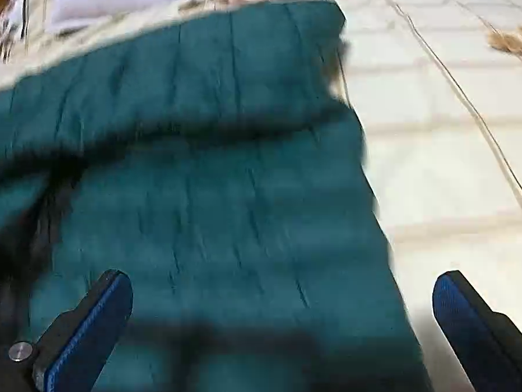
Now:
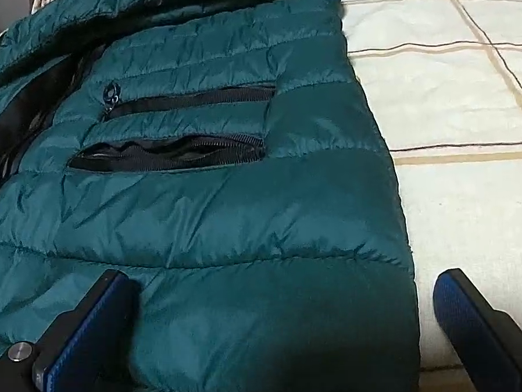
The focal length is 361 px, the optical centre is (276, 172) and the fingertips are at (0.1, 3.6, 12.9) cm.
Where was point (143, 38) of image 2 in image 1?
[122, 188]
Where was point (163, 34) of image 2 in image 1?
[147, 188]
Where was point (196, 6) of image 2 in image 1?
[182, 140]
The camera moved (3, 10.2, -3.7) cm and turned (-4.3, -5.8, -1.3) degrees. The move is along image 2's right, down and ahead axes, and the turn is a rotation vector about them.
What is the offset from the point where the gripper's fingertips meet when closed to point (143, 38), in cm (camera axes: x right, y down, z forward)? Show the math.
Match in image 1: (122, 188)
Lens distortion: too large to triangulate
Depth ≈ 27.1 cm
Right of the camera ≈ -11.0 cm
Down from the camera ≈ -11.2 cm
From the fingertips = (right, down, depth) - fingertips = (-11.0, -11.2, 27.1) - (0.1, 3.6, 12.9) = (-11.1, -14.8, 14.2) cm
Between the fingers? no
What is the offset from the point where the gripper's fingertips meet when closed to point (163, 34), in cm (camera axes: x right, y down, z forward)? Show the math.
Match in image 1: (147, 188)
Lens distortion: too large to triangulate
Depth ≈ 27.0 cm
Right of the camera ≈ -9.3 cm
Down from the camera ≈ -11.3 cm
From the fingertips = (right, down, depth) - fingertips = (-9.3, -11.3, 27.0) - (0.1, 3.6, 12.9) = (-9.4, -14.9, 14.1) cm
Between the fingers? no
